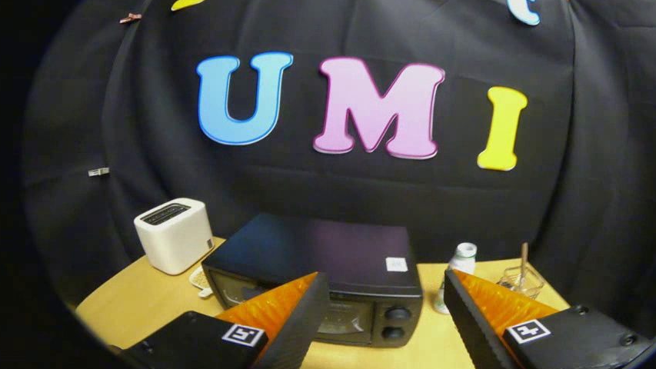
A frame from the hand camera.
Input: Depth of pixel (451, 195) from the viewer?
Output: 76.5 cm.
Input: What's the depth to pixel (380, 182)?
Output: 77.1 cm.
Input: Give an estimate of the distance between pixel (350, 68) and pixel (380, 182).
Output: 41.8 cm.
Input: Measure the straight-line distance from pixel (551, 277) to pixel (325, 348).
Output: 101.4 cm.
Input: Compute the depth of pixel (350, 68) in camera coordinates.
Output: 68.3 cm.
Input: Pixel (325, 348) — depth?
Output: 35.4 cm.
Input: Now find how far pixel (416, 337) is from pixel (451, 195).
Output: 56.0 cm.
